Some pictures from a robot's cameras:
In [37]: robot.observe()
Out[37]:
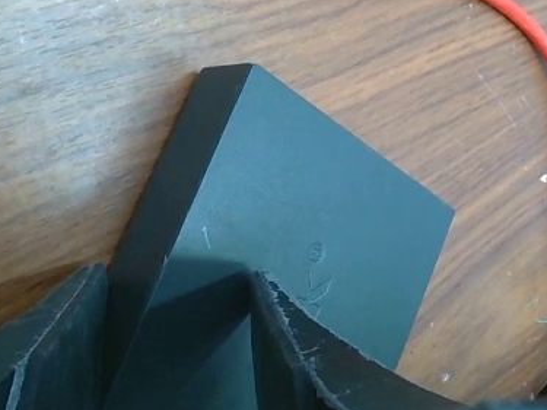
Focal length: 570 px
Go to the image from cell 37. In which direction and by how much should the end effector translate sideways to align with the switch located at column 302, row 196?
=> 3.5 cm right
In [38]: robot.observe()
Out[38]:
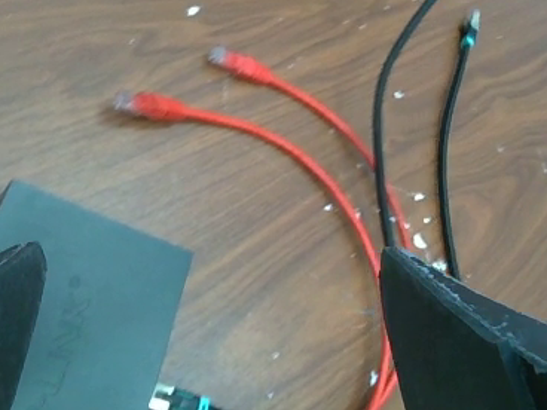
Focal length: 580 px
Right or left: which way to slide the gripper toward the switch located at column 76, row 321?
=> left
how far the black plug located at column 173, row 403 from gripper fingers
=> about 16.8 cm
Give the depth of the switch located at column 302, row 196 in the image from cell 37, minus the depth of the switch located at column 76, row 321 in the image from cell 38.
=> -10.6 cm
